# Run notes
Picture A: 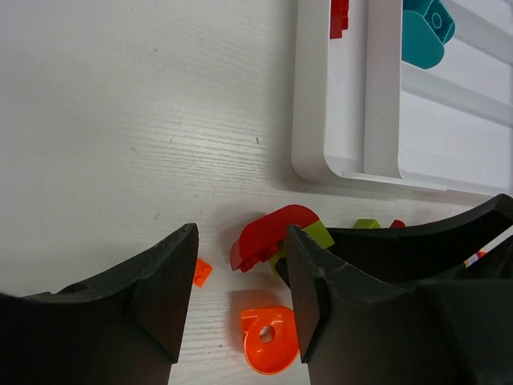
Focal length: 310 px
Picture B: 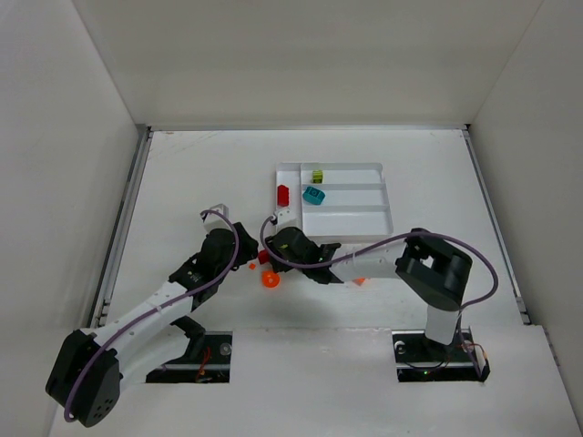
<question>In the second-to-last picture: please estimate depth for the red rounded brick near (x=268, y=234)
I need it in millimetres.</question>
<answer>201</answer>
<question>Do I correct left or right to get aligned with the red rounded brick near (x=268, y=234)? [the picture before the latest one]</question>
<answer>right</answer>
